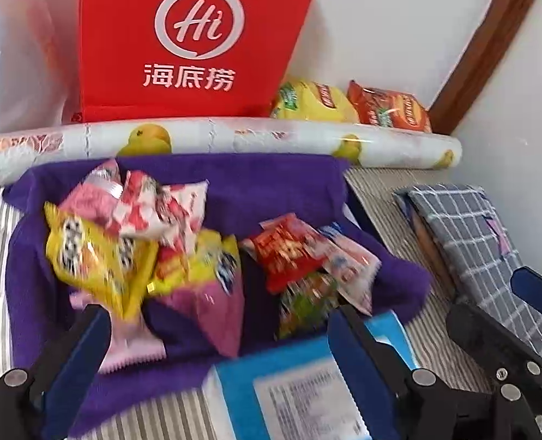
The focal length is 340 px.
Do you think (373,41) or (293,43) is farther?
(373,41)

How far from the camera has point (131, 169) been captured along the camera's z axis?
298 millimetres

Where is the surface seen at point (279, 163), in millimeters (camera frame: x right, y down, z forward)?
(11, -63, 372)

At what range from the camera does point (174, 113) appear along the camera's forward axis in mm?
348

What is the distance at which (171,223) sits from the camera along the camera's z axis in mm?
232

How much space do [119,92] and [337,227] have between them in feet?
0.884

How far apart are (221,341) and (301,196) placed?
0.690 ft

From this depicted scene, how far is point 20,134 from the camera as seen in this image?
24.1cm

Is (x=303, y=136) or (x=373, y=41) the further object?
(x=373, y=41)

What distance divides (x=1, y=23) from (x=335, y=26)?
0.441 meters

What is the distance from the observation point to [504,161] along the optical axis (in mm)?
570

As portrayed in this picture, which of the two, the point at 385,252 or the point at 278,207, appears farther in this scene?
the point at 278,207

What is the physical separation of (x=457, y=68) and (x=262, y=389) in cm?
71.8

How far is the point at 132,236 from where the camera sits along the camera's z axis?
0.716 feet

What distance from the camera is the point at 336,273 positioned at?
28.2 centimetres

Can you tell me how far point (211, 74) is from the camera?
1.070 feet

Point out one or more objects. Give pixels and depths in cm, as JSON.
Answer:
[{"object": "purple cloth", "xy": [280, 180], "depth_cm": 37.5}]

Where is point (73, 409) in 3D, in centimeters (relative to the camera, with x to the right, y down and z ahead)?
(-5.1, 5.2, 6.8)
